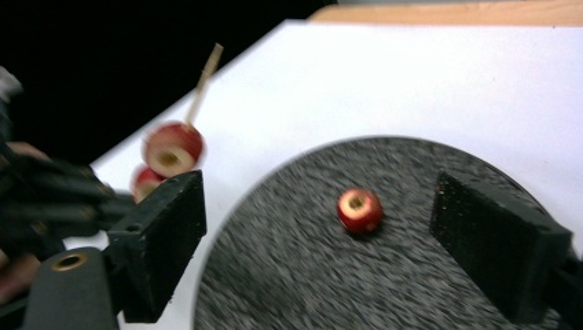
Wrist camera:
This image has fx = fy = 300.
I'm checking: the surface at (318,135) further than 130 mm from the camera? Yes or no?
yes
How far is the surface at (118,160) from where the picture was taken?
44.4 cm
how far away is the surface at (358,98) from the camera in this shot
31.7 cm
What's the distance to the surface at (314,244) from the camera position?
20.6 cm
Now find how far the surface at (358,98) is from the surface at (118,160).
35.8 cm
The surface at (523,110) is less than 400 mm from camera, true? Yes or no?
yes
